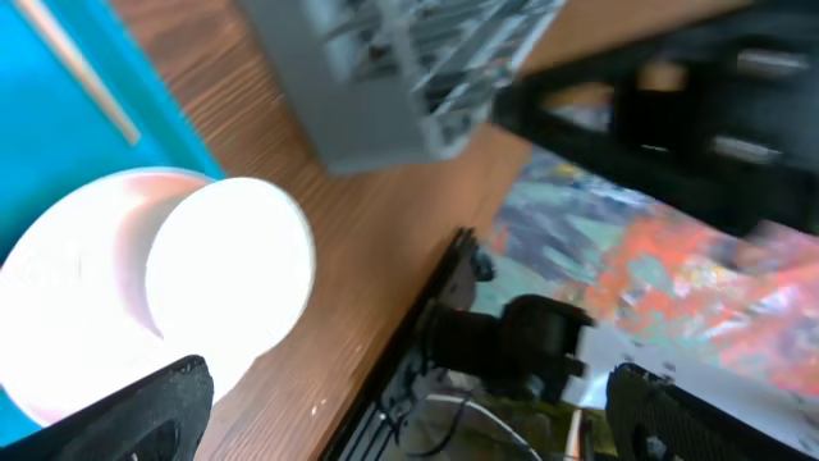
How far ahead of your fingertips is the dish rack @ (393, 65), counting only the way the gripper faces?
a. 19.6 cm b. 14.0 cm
a.
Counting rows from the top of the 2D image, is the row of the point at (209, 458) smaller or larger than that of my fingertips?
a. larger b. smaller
a.
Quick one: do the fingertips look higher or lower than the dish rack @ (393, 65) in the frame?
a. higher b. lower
b.
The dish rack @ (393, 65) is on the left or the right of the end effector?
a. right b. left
b.
